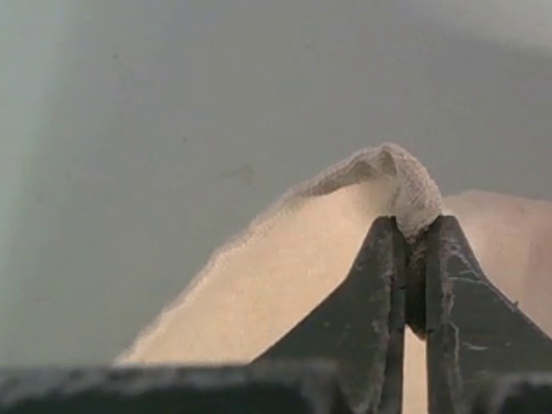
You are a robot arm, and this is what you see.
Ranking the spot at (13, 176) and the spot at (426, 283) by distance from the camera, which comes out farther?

The spot at (13, 176).

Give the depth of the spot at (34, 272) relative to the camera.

30.4 centimeters.

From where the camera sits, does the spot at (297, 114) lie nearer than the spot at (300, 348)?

No.

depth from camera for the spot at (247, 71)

33.1 centimeters.

